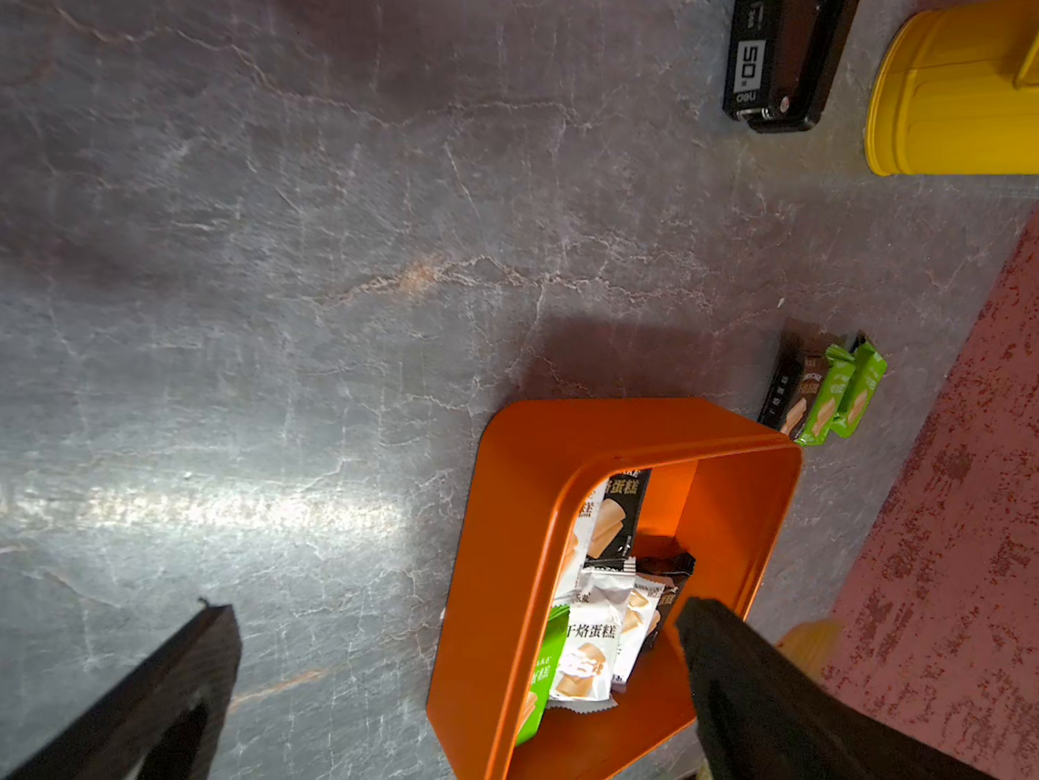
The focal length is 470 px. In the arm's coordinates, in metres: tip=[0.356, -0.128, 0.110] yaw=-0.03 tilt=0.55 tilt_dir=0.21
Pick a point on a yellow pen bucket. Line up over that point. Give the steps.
Yellow pen bucket: at (1004, 79)
Spot straight below the gripper: (326, 425)
Gap right in the image ≈ 0.349 m
Gap up in the image ≈ 0.128 m
Image right, in the arm's axes = (cos(yaw), sin(yaw)) = (cos(-0.03), sin(-0.03)) = (1.000, -0.030)
Image up, in the arm's axes = (-sin(yaw), cos(yaw)) = (0.030, 1.000)
Move = gap right * image right + gap up * image up = 0.349 * (1.000, -0.030) + 0.128 * (0.030, 1.000) = (0.353, 0.118) m
Goal = tip + move = (0.356, -0.128) + (0.353, 0.118) = (0.709, -0.010) m
Distance to move = sqrt(0.353^2 + 0.118^2) = 0.372 m
Lined up before moving (within 0.02 m)? 0.372 >= 0.02, so no
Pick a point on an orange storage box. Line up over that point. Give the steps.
Orange storage box: at (736, 530)
Spot straight below the gripper: (326, 425)
Gap right in the image ≈ 0.240 m
Gap up in the image ≈ -0.116 m
Image right, in the arm's axes = (cos(yaw), sin(yaw)) = (cos(-0.03), sin(-0.03)) = (1.000, -0.030)
Image up, in the arm's axes = (-sin(yaw), cos(yaw)) = (0.030, 1.000)
Move = gap right * image right + gap up * image up = 0.240 * (1.000, -0.030) + (-0.116) * (0.030, 1.000) = (0.237, -0.123) m
Goal = tip + move = (0.356, -0.128) + (0.237, -0.123) = (0.593, -0.251) m
Distance to move = sqrt(0.237^2 + (-0.123)^2) = 0.267 m
Lined up before moving (within 0.02 m)? 0.267 >= 0.02, so no
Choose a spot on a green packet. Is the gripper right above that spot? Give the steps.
Green packet: at (551, 668)
Spot straight below the gripper: (326, 425)
Gap right in the image ≈ 0.094 m
Gap up in the image ≈ -0.142 m
Image right, in the arm's axes = (cos(yaw), sin(yaw)) = (cos(-0.03), sin(-0.03)) = (1.000, -0.030)
Image up, in the arm's axes = (-sin(yaw), cos(yaw)) = (0.030, 1.000)
Move = gap right * image right + gap up * image up = 0.094 * (1.000, -0.030) + (-0.142) * (0.030, 1.000) = (0.090, -0.145) m
Goal = tip + move = (0.356, -0.128) + (0.090, -0.145) = (0.446, -0.273) m
Distance to move = sqrt(0.090^2 + (-0.145)^2) = 0.171 m
Lined up (within 0.02 m)? 0.171 >= 0.02, so no
